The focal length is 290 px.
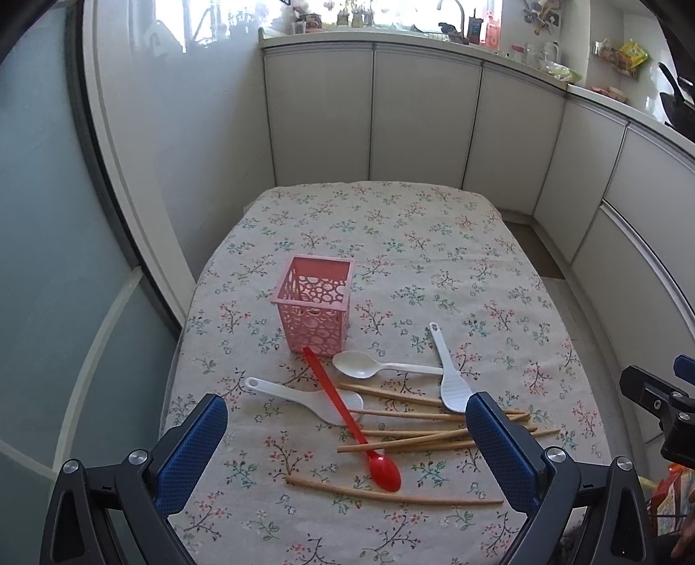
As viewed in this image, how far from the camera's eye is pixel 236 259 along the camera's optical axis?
47.8cm

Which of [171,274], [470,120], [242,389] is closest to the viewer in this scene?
[242,389]

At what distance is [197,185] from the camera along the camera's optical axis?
590 mm

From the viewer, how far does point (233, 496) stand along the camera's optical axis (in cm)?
21.7

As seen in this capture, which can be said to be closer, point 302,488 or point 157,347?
point 302,488

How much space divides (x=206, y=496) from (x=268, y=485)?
7.4 centimetres

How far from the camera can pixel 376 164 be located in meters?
1.098

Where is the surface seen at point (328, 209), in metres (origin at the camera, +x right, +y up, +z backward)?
(-0.041, 0.162, -0.616)

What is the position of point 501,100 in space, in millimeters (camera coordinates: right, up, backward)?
(591, 731, -836)

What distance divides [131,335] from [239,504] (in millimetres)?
231

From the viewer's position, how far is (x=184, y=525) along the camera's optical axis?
180 mm

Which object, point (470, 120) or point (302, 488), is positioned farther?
point (470, 120)

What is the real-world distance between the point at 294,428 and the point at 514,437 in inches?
10.39

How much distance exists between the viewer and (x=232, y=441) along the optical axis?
262mm

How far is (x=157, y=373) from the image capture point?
318mm

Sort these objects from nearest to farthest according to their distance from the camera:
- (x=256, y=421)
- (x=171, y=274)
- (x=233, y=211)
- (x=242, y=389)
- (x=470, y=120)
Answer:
(x=256, y=421) → (x=242, y=389) → (x=171, y=274) → (x=233, y=211) → (x=470, y=120)

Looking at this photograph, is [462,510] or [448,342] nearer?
[462,510]

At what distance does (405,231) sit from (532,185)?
3.127 ft

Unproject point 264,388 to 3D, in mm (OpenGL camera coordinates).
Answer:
(-95, -119, -300)

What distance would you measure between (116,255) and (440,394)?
1.384 feet

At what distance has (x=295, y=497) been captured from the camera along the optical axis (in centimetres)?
22.3

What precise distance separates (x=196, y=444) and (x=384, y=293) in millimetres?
372

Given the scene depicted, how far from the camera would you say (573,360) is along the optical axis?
33.2 centimetres
